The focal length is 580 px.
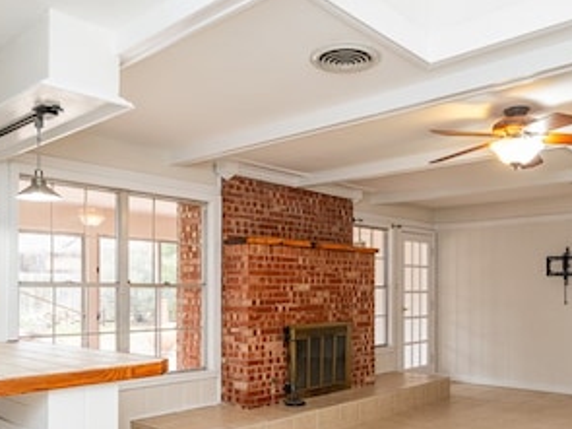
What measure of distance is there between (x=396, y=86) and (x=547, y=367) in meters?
5.40

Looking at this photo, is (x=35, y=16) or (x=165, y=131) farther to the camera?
(x=165, y=131)

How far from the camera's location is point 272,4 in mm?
2598

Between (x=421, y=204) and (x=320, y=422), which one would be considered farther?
(x=421, y=204)

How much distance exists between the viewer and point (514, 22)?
2.86 metres

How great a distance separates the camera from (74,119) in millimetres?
3170

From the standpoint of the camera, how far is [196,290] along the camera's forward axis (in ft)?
18.0

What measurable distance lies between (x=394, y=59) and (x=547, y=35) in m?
0.75

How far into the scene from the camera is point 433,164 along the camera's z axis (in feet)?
15.9

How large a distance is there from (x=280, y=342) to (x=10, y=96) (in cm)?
339

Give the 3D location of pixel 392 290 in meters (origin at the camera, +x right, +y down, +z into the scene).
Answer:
(1.45, 1.04, 7.69)

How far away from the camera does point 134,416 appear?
15.6 ft

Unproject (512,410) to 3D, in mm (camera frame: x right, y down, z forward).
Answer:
(2521, 2172, 6084)

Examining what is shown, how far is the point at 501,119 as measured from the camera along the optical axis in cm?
399

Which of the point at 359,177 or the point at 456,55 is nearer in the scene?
the point at 456,55

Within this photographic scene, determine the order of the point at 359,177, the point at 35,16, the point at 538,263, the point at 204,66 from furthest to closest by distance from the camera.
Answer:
the point at 538,263 > the point at 359,177 > the point at 204,66 > the point at 35,16

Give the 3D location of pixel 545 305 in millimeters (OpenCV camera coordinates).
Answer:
(3436, 1209, 7389)

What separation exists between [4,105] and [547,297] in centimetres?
671

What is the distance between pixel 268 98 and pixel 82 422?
225 cm

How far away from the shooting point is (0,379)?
228cm

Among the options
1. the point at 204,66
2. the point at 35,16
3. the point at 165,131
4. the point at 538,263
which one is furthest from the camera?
the point at 538,263

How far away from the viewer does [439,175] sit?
6183mm

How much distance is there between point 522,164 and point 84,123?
2.70 m
